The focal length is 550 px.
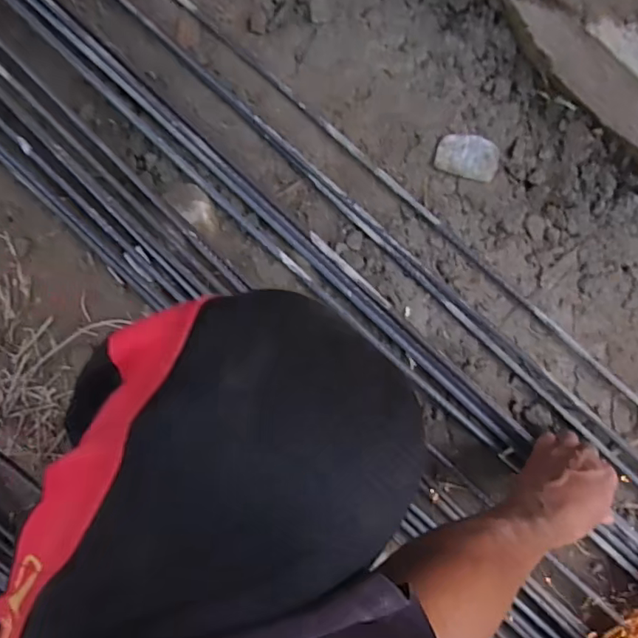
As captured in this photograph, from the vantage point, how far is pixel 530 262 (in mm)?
635

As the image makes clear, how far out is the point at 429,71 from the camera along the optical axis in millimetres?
648

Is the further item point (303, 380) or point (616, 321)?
point (616, 321)

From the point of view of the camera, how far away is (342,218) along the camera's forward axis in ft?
2.090

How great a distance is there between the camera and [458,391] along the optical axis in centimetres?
59.3

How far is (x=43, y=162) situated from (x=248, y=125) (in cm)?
22.9

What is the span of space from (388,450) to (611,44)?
540 millimetres

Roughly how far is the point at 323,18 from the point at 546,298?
1.331 feet

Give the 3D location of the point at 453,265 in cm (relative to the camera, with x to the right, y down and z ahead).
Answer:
(15.4, -5.9, 63.1)

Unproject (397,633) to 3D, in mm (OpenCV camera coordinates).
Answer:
(34, 136, 227)

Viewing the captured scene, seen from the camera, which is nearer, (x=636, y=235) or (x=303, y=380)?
(x=303, y=380)

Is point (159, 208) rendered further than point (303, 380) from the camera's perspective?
Yes

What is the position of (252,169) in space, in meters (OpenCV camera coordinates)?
(-0.074, -0.166, 0.633)

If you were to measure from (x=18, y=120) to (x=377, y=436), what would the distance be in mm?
622

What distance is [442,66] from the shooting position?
64.5 cm

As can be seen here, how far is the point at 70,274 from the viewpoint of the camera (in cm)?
62.7

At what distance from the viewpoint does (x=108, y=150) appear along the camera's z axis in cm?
62.4

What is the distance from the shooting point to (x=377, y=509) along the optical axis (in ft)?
0.617

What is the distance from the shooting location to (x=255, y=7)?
655 millimetres

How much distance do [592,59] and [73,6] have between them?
0.565 m

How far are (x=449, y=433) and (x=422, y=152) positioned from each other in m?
0.321
